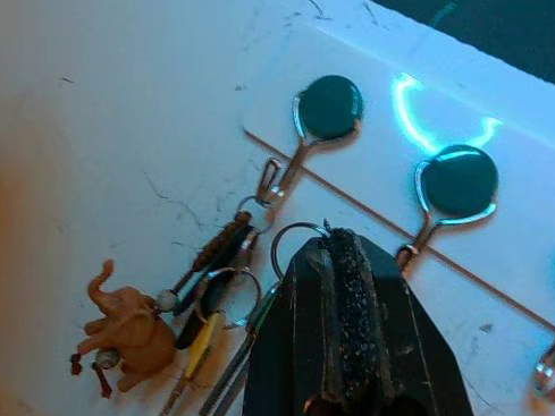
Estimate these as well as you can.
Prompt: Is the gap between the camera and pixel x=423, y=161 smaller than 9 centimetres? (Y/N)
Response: N

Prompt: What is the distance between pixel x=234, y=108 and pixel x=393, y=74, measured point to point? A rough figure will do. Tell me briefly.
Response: Somewhere around 5 centimetres.

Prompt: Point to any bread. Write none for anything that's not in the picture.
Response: none

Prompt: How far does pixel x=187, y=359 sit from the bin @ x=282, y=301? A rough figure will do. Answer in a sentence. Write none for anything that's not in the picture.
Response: none

